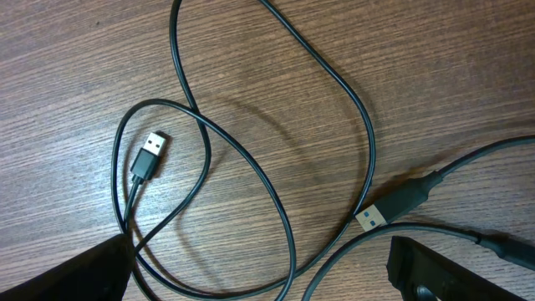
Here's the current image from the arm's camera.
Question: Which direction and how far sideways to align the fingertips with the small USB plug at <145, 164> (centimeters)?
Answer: left 7.9 centimeters

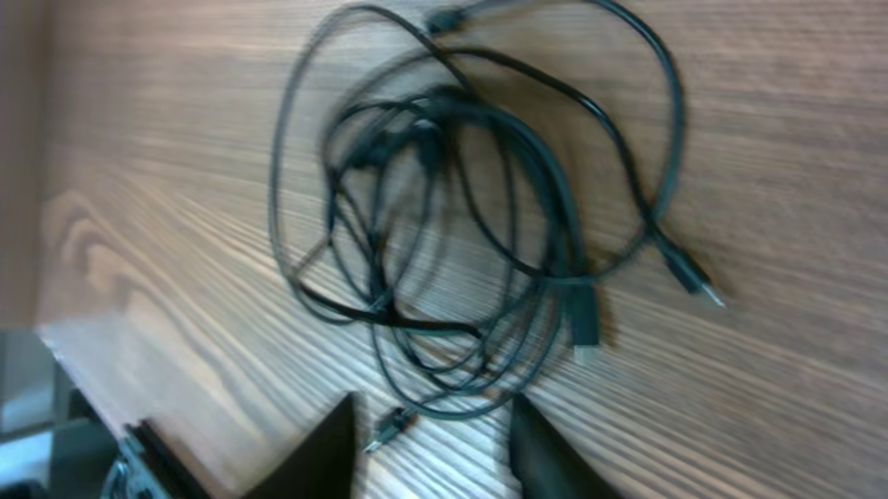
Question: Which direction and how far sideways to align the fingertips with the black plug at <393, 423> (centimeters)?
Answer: left 2.5 centimeters

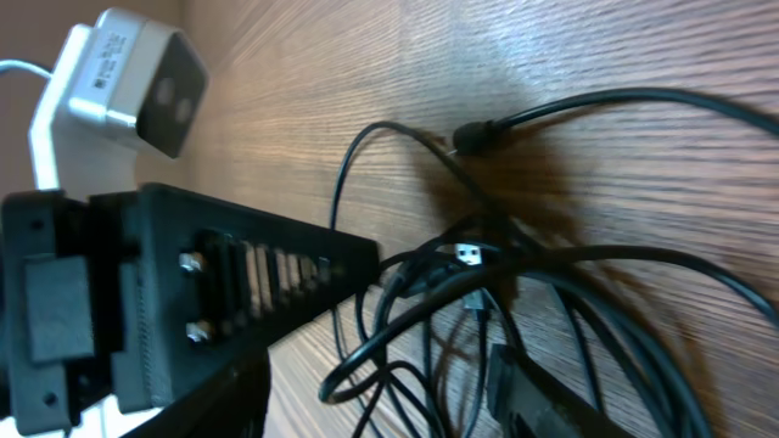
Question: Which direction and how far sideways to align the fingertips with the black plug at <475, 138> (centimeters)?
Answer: right 3.5 centimeters

